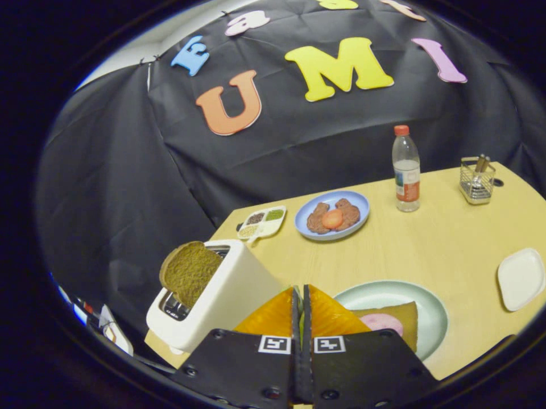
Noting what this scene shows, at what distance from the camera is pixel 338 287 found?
0.293 meters

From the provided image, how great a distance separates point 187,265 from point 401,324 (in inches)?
11.76

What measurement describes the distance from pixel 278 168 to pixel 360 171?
0.350 m

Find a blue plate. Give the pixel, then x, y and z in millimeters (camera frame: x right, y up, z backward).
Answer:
[359, 203], at (244, 4, -478)

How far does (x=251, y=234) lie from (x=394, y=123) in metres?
0.708

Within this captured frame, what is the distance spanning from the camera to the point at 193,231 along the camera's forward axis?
35.88 inches

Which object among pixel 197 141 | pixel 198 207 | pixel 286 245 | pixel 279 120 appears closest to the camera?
pixel 286 245

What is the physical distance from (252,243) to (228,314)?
376mm

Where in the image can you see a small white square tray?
[521, 278]

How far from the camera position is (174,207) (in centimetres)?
84.4

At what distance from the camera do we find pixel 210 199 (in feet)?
3.177

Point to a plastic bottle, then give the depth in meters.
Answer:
[406,170], 0.320 meters

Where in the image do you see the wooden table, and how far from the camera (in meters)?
(447, 244), 0.227 meters

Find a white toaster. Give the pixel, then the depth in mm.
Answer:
(220, 301), 179 mm

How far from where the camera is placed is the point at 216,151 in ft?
2.687

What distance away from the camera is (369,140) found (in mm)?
605

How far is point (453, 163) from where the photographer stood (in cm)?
48.2

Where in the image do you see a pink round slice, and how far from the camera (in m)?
(383, 322), 0.160 m

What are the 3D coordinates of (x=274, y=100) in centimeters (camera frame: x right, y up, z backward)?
(-1.4, 49.6, -64.5)

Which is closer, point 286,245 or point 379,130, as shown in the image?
point 286,245

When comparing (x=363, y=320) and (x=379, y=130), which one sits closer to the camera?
(x=363, y=320)

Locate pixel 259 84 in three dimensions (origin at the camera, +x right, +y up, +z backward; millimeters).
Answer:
(-90, 586, -622)

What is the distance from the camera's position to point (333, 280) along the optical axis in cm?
31.2
